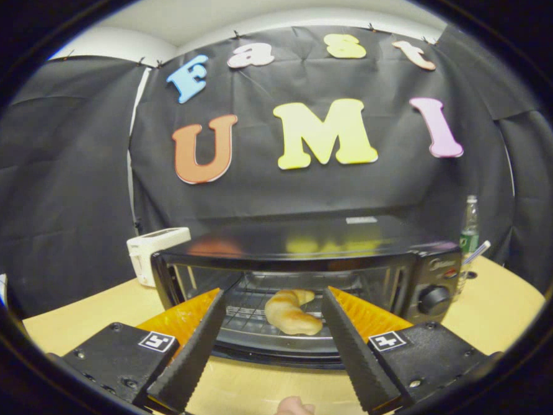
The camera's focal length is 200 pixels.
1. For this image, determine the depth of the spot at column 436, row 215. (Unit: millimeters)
The z-distance from the camera to the spot at column 436, row 215 is 550 millimeters.
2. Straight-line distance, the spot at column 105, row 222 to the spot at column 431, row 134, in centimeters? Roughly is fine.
The distance from the spot at column 105, row 222 to the spot at column 431, row 134 is 142 centimeters.
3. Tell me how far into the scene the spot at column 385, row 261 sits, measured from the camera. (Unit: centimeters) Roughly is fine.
The spot at column 385, row 261 is at a depth of 14 centimeters.
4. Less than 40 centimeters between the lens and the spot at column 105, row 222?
No.
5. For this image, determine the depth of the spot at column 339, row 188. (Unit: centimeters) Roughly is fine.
The camera is separated from the spot at column 339, row 188 by 65 centimeters.
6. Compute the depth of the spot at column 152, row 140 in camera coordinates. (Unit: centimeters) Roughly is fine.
Relative to the camera, the spot at column 152, row 140 sits at a depth of 79 centimeters.
